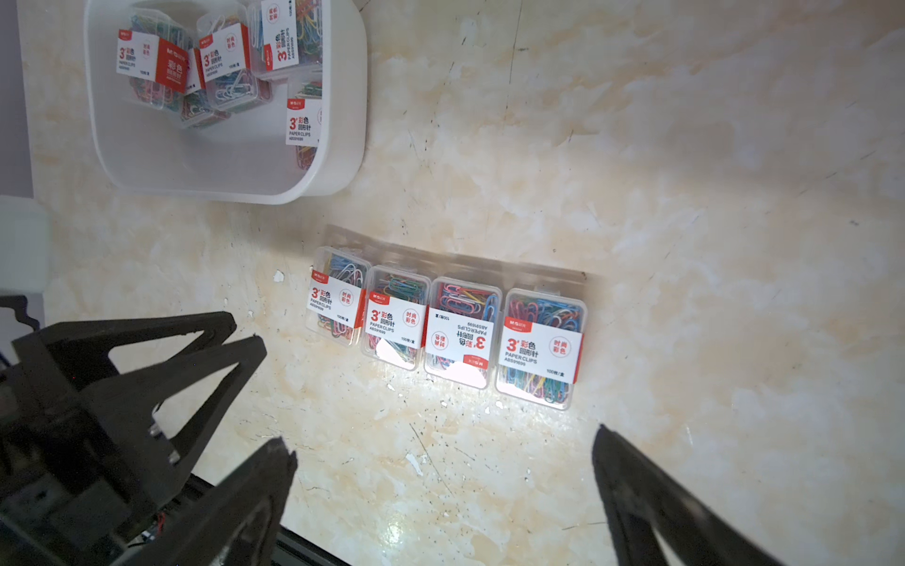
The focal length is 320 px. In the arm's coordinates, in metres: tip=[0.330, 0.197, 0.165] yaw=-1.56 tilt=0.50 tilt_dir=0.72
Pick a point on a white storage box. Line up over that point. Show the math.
White storage box: at (363, 98)
Where the gripper would land: (507, 337)
Offset right in the image: about -0.112 m
Offset up in the image: about 0.160 m
Image right, in the arm's axes = (cos(yaw), sin(yaw)) = (cos(-1.56), sin(-1.56)) = (0.011, -1.000)
Image up, in the arm's axes = (-sin(yaw), cos(yaw)) = (1.000, 0.011)
Move = offset right * image right + offset up * image up = -0.112 * (0.011, -1.000) + 0.160 * (1.000, 0.011) = (0.159, 0.114) m
Goal = tip + move = (0.330, 0.197) + (0.159, 0.114) = (0.489, 0.311) m
Distance to move = sqrt(0.159^2 + 0.114^2) = 0.196 m
Lined up already (within 0.02 m)? 0.196 >= 0.02, so no
